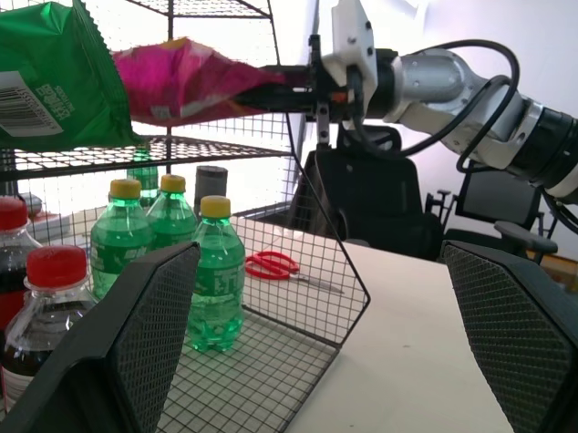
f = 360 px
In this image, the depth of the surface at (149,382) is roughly 6.8 cm.
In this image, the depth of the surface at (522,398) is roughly 6.8 cm.
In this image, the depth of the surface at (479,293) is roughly 8.4 cm.
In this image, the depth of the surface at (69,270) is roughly 19.8 cm.
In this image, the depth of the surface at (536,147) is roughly 29.8 cm.
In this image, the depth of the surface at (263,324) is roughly 42.8 cm.
